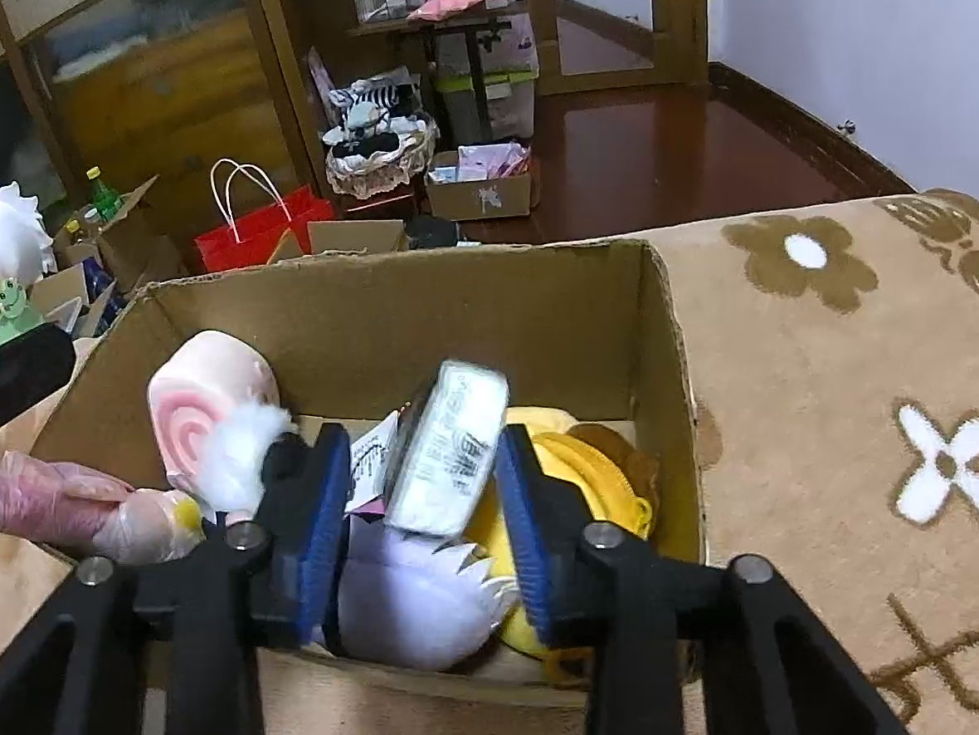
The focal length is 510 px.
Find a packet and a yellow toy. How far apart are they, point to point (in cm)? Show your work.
Packet: at (450, 446), depth ~ 13.3 cm
Yellow toy: at (598, 481), depth ~ 13.9 cm
Offset in the image plane ~ 4.7 cm
Depth offset = 13.9 - 13.3 = 0.6 cm
Distance = sqrt(offset in the image plane**2 + depth offset**2) = sqrt(4.7**2 + 0.6**2) = 4.7 cm
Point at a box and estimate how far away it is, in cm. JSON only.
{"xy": [661, 338], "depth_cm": 15.4}
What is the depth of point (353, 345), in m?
0.23
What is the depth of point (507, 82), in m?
1.32
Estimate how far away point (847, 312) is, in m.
0.24
